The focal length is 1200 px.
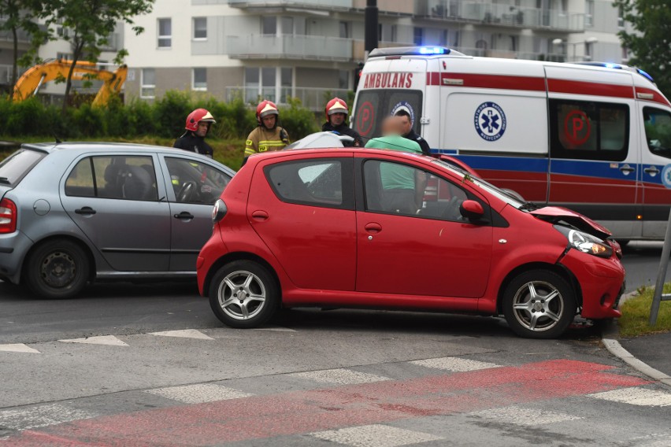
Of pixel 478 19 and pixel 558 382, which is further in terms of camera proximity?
pixel 478 19

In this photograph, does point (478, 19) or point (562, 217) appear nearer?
point (562, 217)

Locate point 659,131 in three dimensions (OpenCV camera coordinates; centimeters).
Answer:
(457, -131, 1697)

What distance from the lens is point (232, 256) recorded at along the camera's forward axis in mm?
10094

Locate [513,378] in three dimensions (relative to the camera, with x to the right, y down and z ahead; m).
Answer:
(1.22, 1.06, 8.25)

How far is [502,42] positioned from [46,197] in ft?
215

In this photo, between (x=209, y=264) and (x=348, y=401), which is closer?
(x=348, y=401)

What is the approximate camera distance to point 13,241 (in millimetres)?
11297

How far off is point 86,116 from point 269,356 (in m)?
24.0

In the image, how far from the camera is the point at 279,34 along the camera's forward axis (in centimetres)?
6397

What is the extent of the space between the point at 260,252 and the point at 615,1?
178ft

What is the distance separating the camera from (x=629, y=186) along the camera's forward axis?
55.0 feet

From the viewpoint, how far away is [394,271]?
389 inches

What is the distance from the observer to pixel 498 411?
23.5 feet

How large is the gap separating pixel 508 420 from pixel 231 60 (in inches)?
2341

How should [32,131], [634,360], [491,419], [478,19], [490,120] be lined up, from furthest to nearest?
[478,19], [32,131], [490,120], [634,360], [491,419]

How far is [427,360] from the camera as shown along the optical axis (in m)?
8.86

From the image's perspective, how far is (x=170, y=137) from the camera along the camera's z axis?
32875 millimetres

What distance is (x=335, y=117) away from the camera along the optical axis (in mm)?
13484

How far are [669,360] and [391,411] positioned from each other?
3.03 metres

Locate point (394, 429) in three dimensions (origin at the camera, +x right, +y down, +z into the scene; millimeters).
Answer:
(321, 1126, 6578)

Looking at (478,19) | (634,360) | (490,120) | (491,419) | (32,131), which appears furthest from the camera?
(478,19)

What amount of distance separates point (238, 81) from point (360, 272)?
56.1 meters
